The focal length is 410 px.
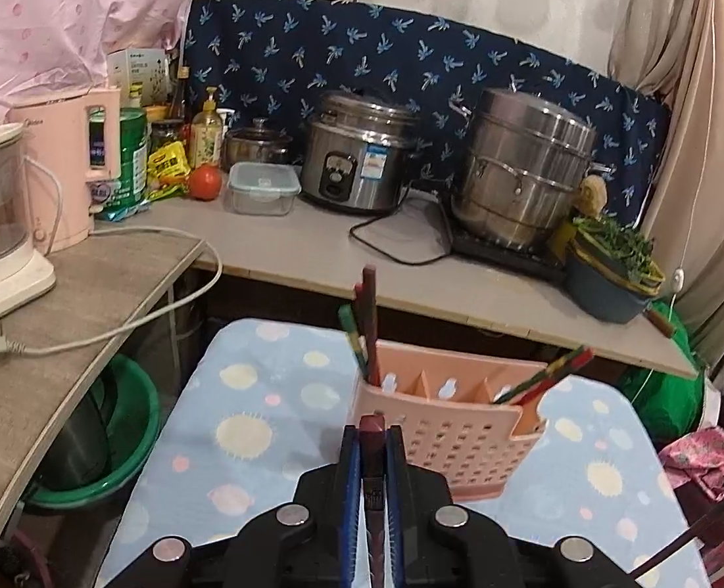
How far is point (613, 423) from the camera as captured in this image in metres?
0.523

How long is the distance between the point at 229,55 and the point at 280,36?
159 mm

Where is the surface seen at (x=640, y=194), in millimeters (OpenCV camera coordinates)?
(807, -311, 954)

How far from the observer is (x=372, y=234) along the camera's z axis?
83.8 centimetres

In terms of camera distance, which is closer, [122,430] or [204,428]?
[204,428]

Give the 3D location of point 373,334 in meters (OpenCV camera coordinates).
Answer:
(0.008, 0.028, 0.273)

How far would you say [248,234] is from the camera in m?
0.728

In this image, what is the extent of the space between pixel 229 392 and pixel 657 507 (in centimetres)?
58.6

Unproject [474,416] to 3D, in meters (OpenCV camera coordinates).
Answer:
(0.091, 0.098, 0.308)

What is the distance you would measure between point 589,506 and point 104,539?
2.296 ft

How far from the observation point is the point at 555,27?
37.02 inches

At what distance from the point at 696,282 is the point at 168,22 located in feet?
5.925

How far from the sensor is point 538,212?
76.4cm

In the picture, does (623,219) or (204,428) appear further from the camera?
(623,219)

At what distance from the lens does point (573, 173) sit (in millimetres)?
726

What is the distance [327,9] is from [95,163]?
71.3cm

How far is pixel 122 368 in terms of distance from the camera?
0.638 meters

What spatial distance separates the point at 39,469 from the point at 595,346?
94.6cm

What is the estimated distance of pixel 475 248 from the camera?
32.10 inches

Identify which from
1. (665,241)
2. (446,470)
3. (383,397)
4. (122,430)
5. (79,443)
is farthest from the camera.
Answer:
(665,241)

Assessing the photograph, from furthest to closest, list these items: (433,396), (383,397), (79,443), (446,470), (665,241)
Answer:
(665,241) → (79,443) → (433,396) → (446,470) → (383,397)

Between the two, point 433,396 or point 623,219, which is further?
point 623,219

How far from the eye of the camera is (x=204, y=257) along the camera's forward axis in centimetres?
62.5
